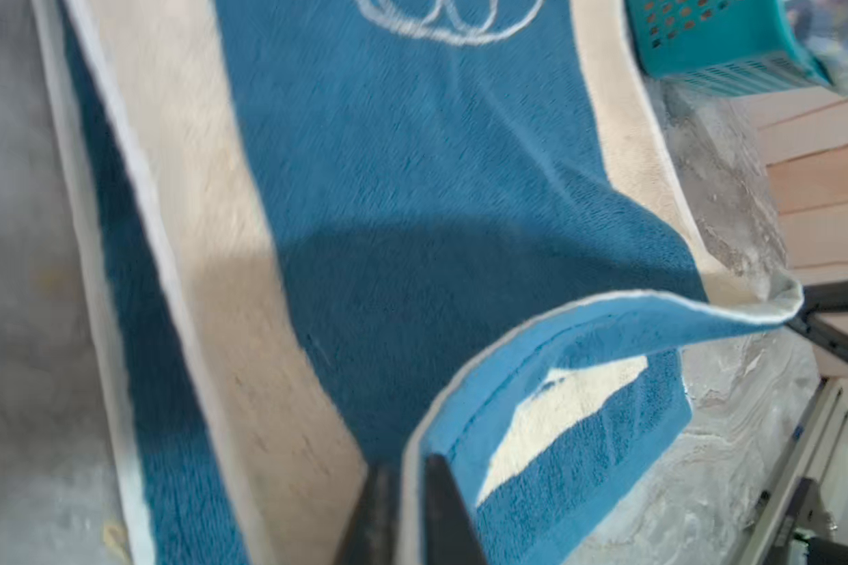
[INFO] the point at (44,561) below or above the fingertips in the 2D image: Below
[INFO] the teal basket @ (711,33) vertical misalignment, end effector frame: Up by 50 mm
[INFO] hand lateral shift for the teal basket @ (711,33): Right by 233 mm
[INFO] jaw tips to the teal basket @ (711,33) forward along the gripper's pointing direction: 305 mm
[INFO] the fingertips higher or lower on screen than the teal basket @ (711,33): Lower
